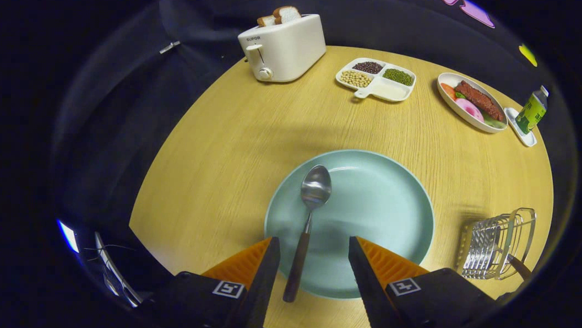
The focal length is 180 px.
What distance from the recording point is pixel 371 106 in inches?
11.42

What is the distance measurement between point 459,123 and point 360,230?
310 millimetres

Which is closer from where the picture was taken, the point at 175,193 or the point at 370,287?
the point at 370,287

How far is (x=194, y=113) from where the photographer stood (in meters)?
0.414

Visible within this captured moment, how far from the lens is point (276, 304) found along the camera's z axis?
162 mm

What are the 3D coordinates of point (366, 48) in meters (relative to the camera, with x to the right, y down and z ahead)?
(0.223, -0.430, 0.425)

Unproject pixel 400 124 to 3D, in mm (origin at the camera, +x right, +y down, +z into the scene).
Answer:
(180, -79, 257)

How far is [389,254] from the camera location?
96 millimetres

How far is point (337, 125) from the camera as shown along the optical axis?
28.3 cm

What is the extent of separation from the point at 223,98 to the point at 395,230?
18.67 inches

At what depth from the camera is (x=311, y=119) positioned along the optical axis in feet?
0.990

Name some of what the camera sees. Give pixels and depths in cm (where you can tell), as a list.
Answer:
- white toaster (283, 48): 28.5 cm
- dark brown handle (520, 267)
- spoon (306, 225): 19.9 cm
- wire cutlery holder (499, 242)
- pale green plate (382, 208): 19.4 cm
- green bottle (532, 112)

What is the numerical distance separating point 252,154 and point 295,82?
22.0cm

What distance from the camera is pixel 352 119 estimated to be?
0.283m

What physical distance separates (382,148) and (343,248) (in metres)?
0.173

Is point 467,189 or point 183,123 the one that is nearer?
point 467,189

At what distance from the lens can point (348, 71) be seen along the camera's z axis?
0.336 meters

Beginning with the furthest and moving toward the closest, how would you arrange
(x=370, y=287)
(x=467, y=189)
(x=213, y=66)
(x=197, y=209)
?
(x=213, y=66), (x=197, y=209), (x=467, y=189), (x=370, y=287)
